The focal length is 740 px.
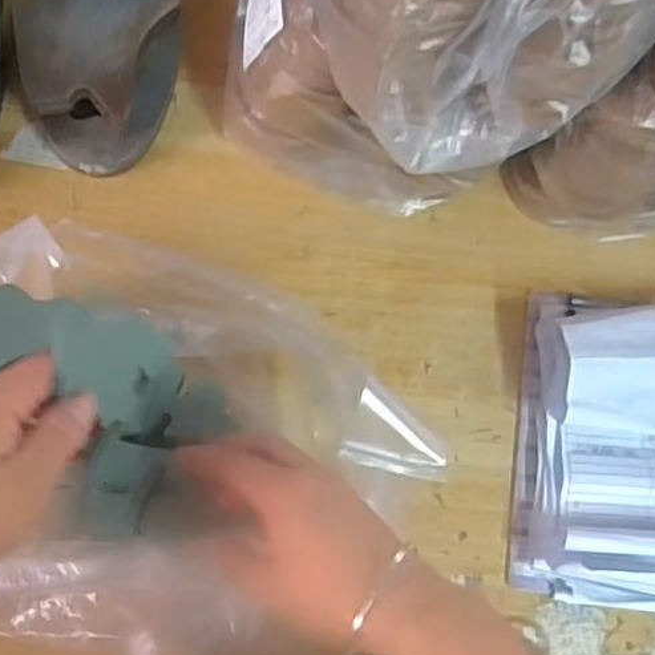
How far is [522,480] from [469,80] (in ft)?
0.886

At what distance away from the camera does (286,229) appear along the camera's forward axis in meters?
0.572

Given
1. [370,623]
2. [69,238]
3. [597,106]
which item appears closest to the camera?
[370,623]

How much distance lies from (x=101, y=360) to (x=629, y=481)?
1.234 ft

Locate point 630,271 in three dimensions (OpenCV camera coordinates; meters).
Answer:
(0.214, -0.033, 0.630)

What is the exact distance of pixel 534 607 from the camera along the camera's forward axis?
54.4 centimetres

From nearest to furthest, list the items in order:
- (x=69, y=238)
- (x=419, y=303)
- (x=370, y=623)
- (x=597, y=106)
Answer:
(x=370, y=623) → (x=69, y=238) → (x=597, y=106) → (x=419, y=303)

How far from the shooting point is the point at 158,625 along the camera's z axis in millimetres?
458

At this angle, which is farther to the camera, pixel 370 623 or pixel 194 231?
pixel 194 231

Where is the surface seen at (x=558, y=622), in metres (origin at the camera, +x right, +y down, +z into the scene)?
(0.159, 0.211, 0.545)

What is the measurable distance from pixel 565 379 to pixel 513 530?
0.365 ft

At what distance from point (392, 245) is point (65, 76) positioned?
0.862 ft

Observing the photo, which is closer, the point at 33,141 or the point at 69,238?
the point at 69,238

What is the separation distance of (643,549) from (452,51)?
354 millimetres

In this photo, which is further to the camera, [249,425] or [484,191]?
[484,191]

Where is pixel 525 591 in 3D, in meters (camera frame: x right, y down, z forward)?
(0.136, 0.191, 0.546)

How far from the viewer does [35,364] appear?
28.6 centimetres

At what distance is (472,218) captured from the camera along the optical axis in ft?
2.000

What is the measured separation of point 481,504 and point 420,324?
13.7 centimetres

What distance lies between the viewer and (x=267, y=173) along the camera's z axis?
1.888ft

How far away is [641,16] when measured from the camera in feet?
1.471

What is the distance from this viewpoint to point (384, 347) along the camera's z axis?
57.1 cm

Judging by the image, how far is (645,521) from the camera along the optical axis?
56.4 cm
